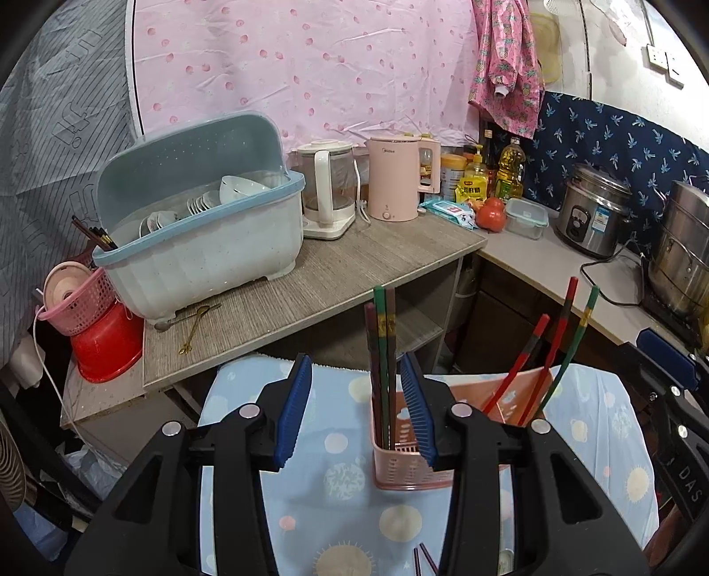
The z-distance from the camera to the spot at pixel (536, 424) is 6.1 centimetres.
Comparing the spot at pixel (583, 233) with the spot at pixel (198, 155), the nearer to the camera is the spot at pixel (198, 155).
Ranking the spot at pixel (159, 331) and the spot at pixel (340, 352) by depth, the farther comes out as the spot at pixel (340, 352).
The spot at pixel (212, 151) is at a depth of 49.2 centimetres.
